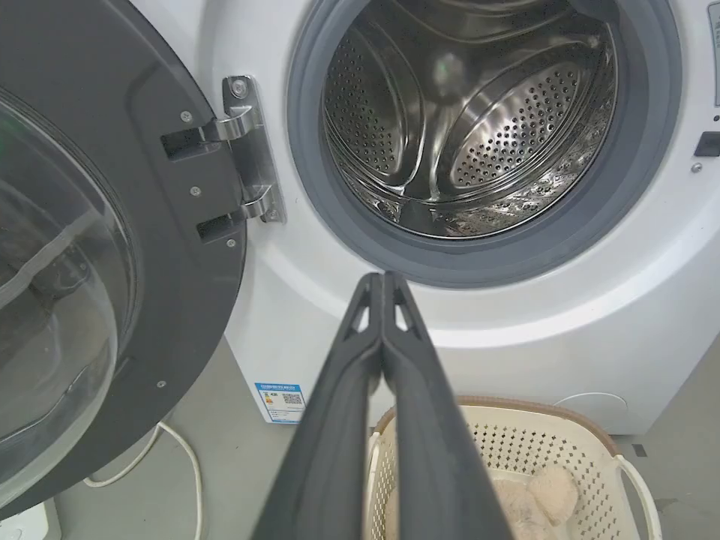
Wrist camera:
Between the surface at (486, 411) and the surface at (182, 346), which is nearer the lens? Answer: That would be the surface at (182, 346).
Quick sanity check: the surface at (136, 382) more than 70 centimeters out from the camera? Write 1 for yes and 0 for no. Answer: 0
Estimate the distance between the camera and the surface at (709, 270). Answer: Looks like 33.4 centimeters.
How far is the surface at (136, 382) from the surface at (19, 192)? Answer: That's roughly 19.8 centimeters.
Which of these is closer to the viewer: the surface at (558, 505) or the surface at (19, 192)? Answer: Looks like the surface at (19, 192).
